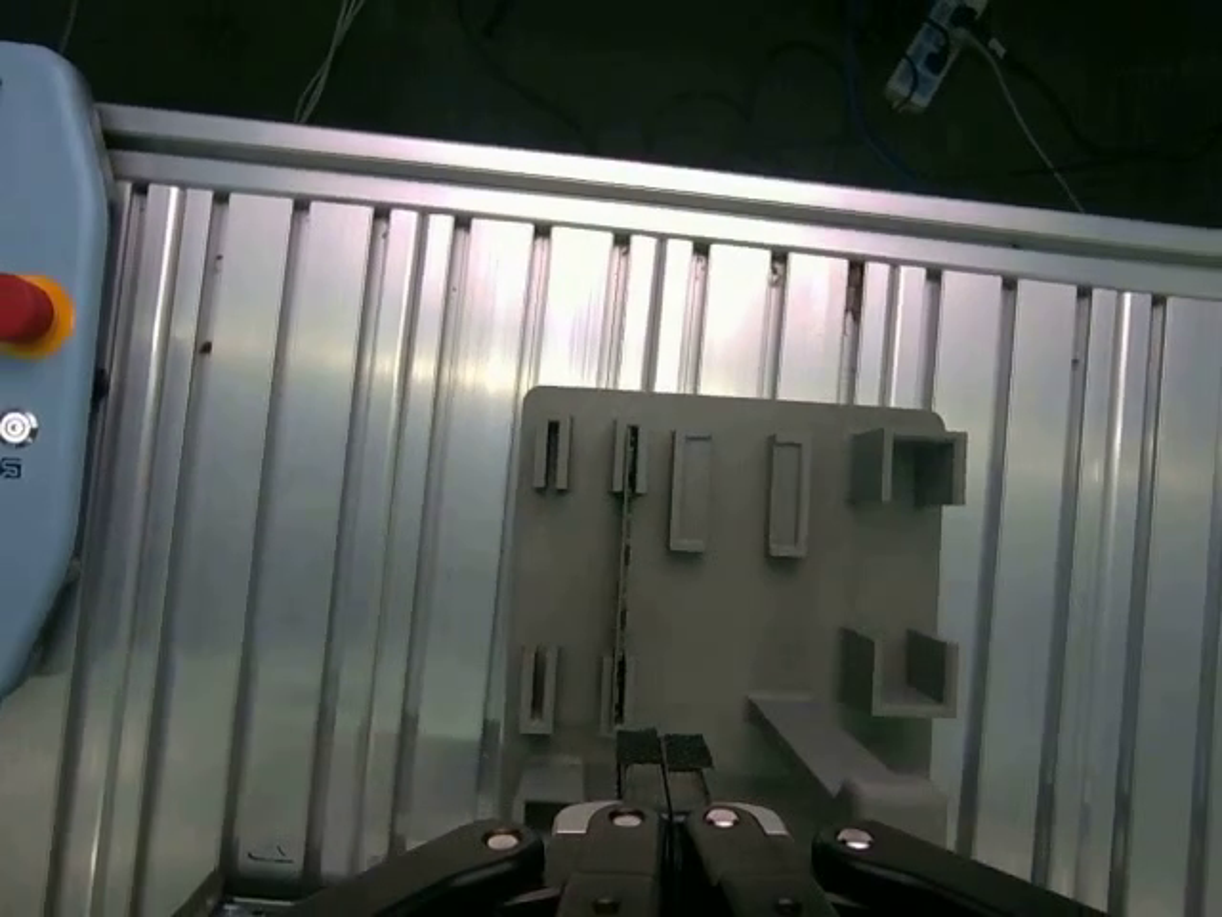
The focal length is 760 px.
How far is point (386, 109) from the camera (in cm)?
120.4
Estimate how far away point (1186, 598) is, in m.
0.379
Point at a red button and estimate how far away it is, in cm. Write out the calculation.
Pixel: (27, 310)
Endpoints: (27, 281), (27, 342)
Apparent span = 342 − 281 = 61 px
Actual span ≈ 2.5 cm
Depth = focal length × actual span ÷ apparent span = 760 × 2.5 ÷ 61 = 31.1 cm
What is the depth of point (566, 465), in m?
0.342
